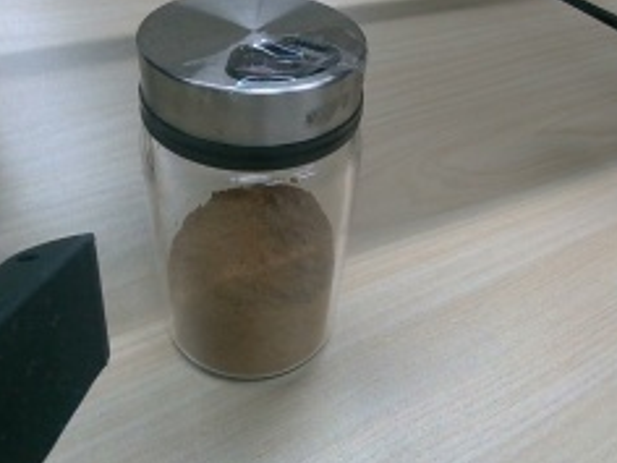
Depth to the point at column 333, row 294, please. Measure in cm. Answer: Roughly 18.3 cm from the viewpoint.
closer to camera: the point at column 398, row 134 or the point at column 200, row 150? Answer: Pretty sure it's the point at column 200, row 150.
Does the camera see the point at column 430, row 425 from a shorter distance than the point at column 477, row 173? Return a boolean. Answer: True
What's the z-distance of the point at column 560, row 445 from the camera (cm)? Answer: I'd say 17.5 cm.
